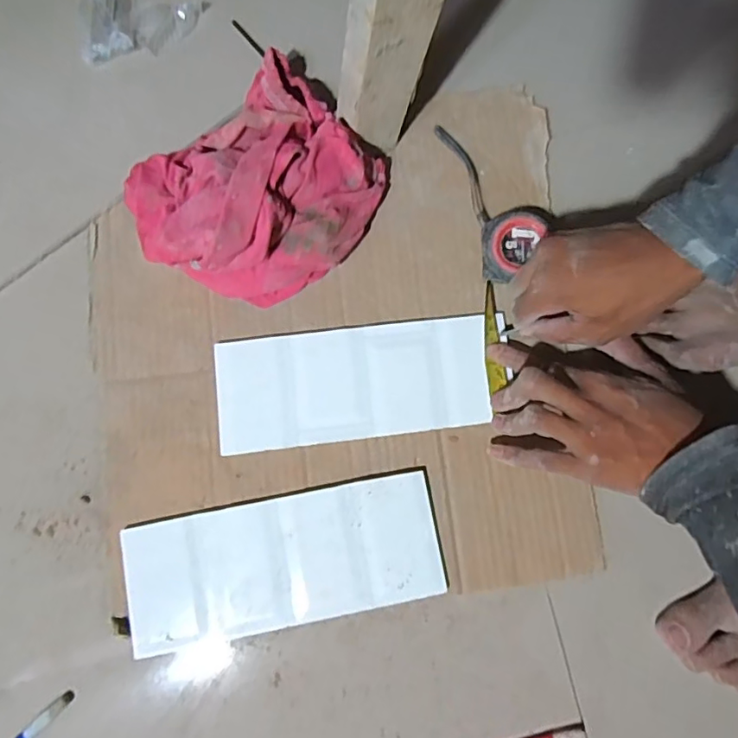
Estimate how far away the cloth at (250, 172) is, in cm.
45.7
